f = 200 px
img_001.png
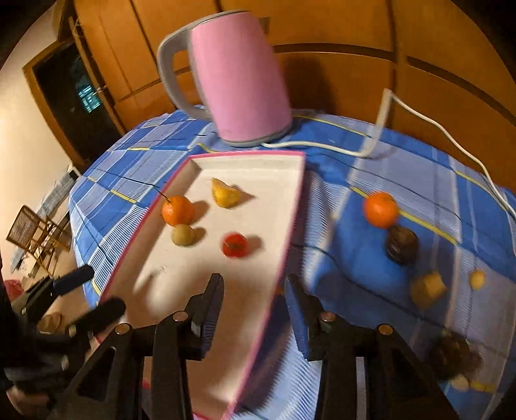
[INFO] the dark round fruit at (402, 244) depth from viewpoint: 15 centimeters
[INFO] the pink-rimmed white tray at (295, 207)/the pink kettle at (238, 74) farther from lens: the pink kettle
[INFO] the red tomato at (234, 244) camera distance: 19 centimeters
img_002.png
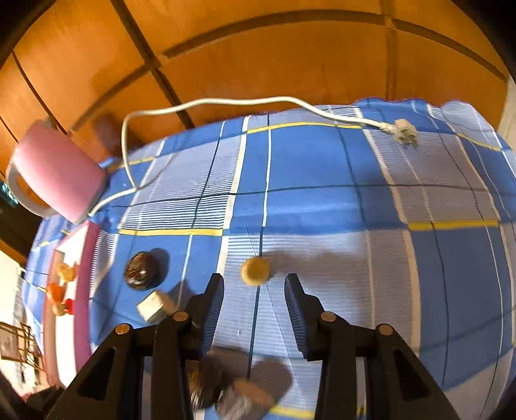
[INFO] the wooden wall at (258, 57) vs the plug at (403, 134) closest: the plug
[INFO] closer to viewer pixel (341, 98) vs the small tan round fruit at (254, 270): the small tan round fruit at (254, 270)
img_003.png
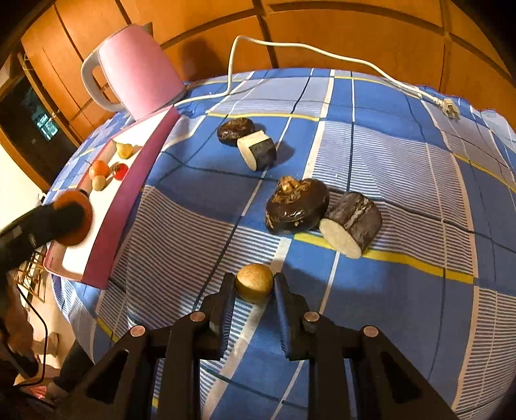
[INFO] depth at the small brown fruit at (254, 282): 11 centimeters
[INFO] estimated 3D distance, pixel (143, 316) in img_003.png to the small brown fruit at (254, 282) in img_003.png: 8 centimeters
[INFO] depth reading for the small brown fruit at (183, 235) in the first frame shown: 21 centimeters
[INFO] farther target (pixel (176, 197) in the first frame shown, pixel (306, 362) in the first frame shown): pixel (176, 197) in the first frame shown
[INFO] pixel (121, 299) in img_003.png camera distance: 14 centimeters
